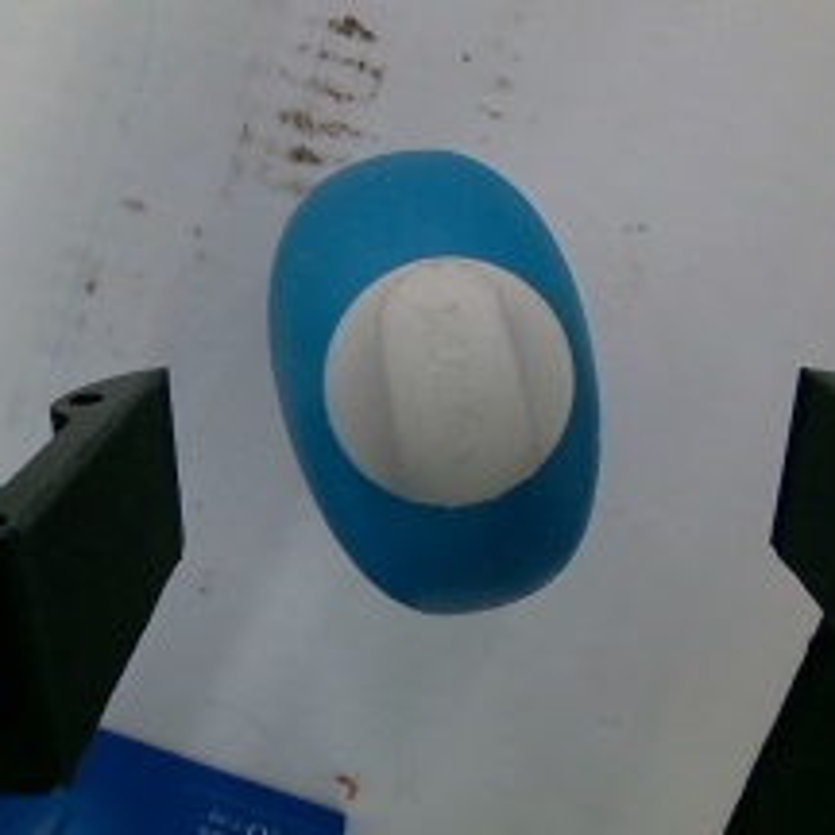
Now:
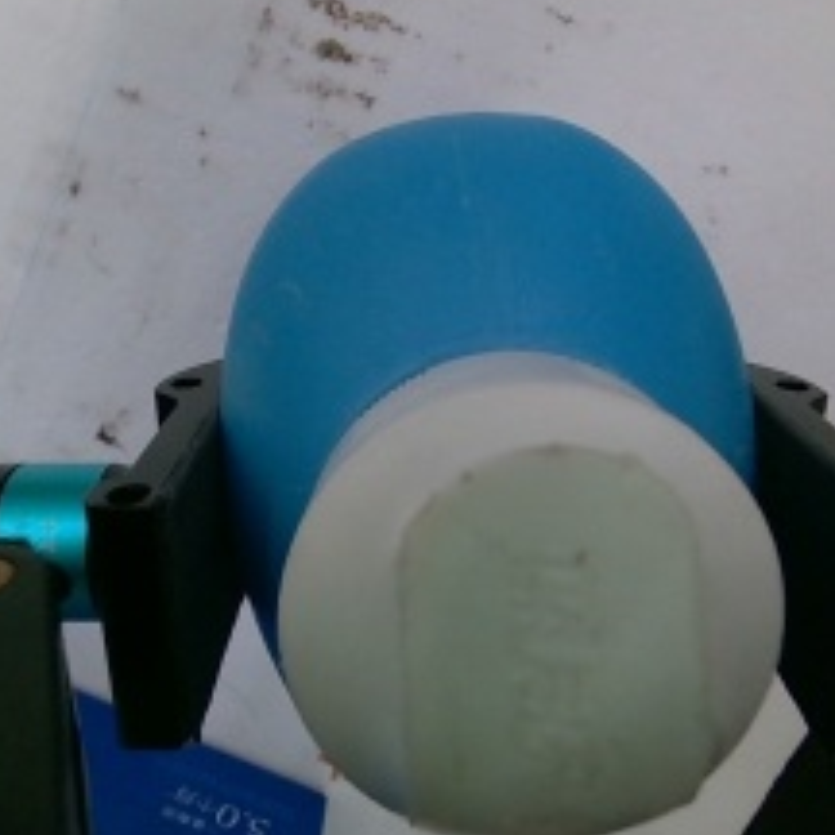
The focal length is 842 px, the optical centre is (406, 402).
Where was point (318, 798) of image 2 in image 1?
[338, 817]
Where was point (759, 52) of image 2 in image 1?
[660, 128]
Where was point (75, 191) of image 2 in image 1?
[91, 288]
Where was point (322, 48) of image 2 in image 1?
[294, 154]
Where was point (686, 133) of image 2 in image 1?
[606, 199]
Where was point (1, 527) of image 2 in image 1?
on the gripper
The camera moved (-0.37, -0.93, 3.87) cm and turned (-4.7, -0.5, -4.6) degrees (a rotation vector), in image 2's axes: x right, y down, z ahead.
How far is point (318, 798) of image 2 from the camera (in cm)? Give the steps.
Match in image 1: (338, 817)
Lens distortion: small
Without the rotation = (338, 817) rotated by (4.7, 0.5, 4.6) degrees = (319, 728)
Parallax in y = 728 - 798 = -70 px
Pixels from centre = 728 - 402 = 326 px
Depth = (focal length · move down - pixels from centre · move ahead) / parallax = (842 · (-0.93) - 326 · 3.87) / (-70) = (-783.06 - 1261.62) / (-70) = -2044.68 / (-70) = 29.2 cm
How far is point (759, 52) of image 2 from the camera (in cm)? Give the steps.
Match in image 1: (660, 128)
Lens distortion: small
Without the rotation = (660, 128) rotated by (4.7, 0.5, 4.6) degrees = (700, 71)
Parallax in x = 700 - 759 = -59 px
Pixels from centre = 700 - 406 = 294 px
Depth = (focal length · move right - pixels from centre · move ahead) / parallax = (842 · (-0.37) - 294 · 3.87) / (-59) = (-311.54 - 1137.78) / (-59) = -1449.32 / (-59) = 24.6 cm
